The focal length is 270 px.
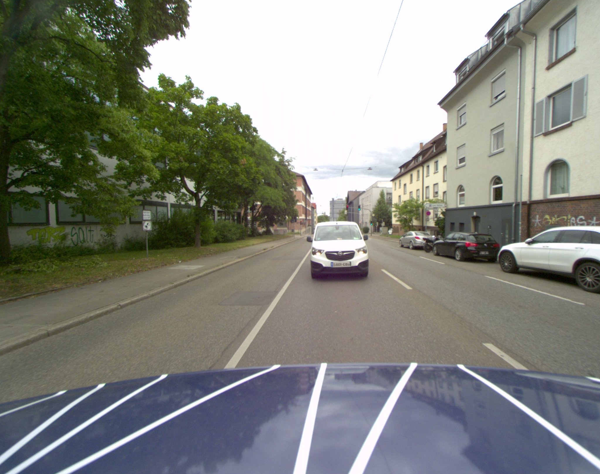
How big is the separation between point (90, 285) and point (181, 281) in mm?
2214

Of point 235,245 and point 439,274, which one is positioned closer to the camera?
point 439,274

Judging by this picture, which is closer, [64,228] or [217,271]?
[217,271]

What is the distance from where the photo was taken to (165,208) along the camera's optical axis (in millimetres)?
21945

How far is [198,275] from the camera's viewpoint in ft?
31.8

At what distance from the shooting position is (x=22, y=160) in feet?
31.8

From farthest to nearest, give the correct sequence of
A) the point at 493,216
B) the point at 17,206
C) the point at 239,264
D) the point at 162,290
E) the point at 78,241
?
the point at 493,216, the point at 78,241, the point at 239,264, the point at 17,206, the point at 162,290

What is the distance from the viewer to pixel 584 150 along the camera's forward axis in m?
9.69

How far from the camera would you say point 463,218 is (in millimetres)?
19162

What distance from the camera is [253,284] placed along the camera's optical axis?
8.53 metres

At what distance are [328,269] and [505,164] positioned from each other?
14.2 metres

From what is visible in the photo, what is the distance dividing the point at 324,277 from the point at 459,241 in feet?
26.1

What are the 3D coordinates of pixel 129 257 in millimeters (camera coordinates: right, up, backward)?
(-7974, -950, -13422)

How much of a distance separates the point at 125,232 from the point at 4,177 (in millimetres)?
8966

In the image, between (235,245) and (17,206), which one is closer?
(17,206)

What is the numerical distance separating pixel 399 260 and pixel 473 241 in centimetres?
366

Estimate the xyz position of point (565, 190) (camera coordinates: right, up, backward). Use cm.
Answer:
(1214, 214, -1102)

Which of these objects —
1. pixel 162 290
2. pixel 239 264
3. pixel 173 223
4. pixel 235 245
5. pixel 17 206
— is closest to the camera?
pixel 162 290

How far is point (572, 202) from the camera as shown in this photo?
1023 cm

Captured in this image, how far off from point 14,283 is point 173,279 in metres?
3.48

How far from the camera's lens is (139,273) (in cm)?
971

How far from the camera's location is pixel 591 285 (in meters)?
5.78

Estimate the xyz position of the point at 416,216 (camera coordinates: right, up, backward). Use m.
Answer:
(15.54, 2.64, -33.93)
